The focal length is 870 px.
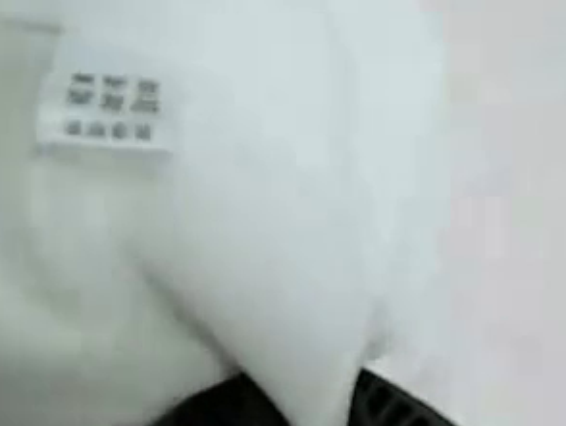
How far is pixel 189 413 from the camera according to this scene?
12.5 centimetres

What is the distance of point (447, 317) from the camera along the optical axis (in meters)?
0.222

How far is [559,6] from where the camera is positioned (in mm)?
197

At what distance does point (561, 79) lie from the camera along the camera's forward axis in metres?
0.201

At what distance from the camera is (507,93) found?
0.204 m

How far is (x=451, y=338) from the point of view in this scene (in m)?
0.223

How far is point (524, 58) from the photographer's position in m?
0.202
